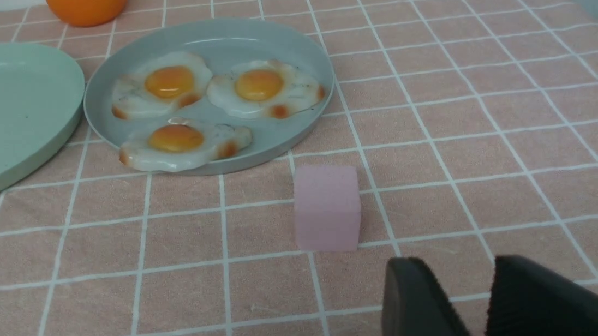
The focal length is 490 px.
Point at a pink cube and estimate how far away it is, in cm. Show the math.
Position in the image: (327, 207)
Endpoints: (326, 164), (328, 251)
Span in pixels = √((328 - 326)² + (251 - 164)²) = 87 px
True span ≈ 4.7 cm
Depth = focal length × true span / span in pixels = 490 × 4.7 / 87 = 26.5 cm
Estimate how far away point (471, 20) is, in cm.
43.6
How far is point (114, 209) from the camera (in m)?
0.30
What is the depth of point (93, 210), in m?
0.30
